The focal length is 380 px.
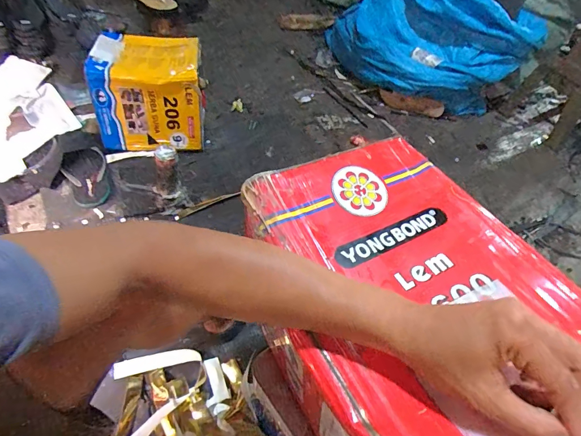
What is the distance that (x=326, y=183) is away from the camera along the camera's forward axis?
0.43 meters

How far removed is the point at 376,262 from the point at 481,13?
1066mm

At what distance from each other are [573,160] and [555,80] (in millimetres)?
266

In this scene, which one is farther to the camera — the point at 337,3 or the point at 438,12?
the point at 337,3

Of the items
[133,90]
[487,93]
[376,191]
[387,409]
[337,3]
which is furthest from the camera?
[337,3]

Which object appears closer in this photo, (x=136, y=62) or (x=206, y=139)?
(x=136, y=62)

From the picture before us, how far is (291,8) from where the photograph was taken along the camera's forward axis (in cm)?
198.9

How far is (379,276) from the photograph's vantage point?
38.1 cm

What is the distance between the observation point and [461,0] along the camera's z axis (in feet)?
3.60

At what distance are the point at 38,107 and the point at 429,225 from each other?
3.679 ft

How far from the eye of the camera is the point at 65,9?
1217 mm

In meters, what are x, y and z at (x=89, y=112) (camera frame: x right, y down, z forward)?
(-0.578, -0.301, 1.094)

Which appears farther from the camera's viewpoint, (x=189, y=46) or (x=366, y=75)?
(x=366, y=75)

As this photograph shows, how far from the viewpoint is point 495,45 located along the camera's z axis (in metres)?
1.14

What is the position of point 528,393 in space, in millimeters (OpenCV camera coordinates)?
(172, 127, 275)

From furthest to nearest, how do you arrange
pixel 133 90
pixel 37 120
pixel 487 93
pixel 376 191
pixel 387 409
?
1. pixel 487 93
2. pixel 37 120
3. pixel 133 90
4. pixel 376 191
5. pixel 387 409

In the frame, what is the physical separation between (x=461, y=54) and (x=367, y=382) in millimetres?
1168

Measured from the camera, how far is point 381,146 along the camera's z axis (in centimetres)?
48.1

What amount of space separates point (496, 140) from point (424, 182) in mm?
1015

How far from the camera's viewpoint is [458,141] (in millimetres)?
1271

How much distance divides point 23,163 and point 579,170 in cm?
159.8

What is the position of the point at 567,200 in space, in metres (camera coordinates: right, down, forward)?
(0.814, -0.051, 1.122)

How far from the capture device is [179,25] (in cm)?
157.3
